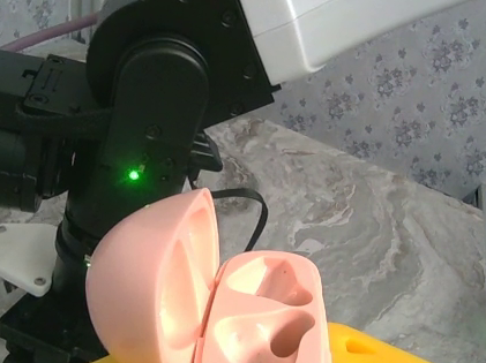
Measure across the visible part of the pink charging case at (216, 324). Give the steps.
True span: about 3.6 cm
Edge pixels: (94, 324), (326, 324)
Span in the image = 326 - 94 = 232 px
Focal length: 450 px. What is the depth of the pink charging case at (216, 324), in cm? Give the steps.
Distance from the camera = focal length * true span / span in the image = 450 * 3.6 / 232 = 7.0 cm
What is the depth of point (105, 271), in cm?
6.4
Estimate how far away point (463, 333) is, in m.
0.45
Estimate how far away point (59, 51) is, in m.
0.72
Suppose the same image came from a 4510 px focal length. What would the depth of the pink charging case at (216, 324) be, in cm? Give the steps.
Distance from the camera = focal length * true span / span in the image = 4510 * 3.6 / 232 = 70.0 cm
